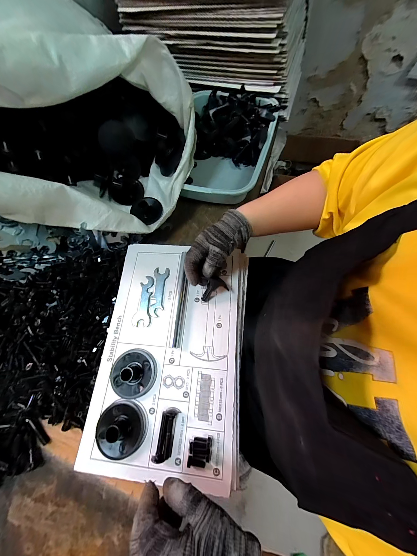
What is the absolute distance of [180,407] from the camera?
305 millimetres

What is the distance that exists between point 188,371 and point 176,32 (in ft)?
2.369

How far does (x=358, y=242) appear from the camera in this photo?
0.182 meters

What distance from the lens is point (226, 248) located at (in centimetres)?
30.6

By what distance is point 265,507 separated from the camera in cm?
86.5

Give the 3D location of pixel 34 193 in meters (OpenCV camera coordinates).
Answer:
(-0.271, -0.132, 0.309)

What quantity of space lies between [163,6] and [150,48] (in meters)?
0.258

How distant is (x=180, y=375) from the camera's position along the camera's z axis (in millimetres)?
320

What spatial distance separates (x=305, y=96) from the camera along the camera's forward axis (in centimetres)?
99.7

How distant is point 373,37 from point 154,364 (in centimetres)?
140.0

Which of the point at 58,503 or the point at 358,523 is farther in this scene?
the point at 58,503

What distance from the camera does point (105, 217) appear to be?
36.9 centimetres

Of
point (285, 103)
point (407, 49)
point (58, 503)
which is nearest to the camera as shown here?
point (58, 503)

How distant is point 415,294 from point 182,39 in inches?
26.61

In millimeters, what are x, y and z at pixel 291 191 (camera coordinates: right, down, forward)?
(134, -139, 319)

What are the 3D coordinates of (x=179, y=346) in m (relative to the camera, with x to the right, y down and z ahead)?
(-0.049, 0.115, 0.333)

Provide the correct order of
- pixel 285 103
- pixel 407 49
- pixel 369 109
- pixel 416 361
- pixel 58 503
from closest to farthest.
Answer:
pixel 416 361 → pixel 58 503 → pixel 285 103 → pixel 407 49 → pixel 369 109

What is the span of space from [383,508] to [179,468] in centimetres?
25.3

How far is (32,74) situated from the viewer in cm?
26.4

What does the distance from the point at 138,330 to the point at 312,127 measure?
1.393 metres

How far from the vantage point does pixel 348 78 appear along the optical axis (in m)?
0.909

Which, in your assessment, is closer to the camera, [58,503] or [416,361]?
[416,361]

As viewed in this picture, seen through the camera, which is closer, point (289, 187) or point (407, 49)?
point (289, 187)
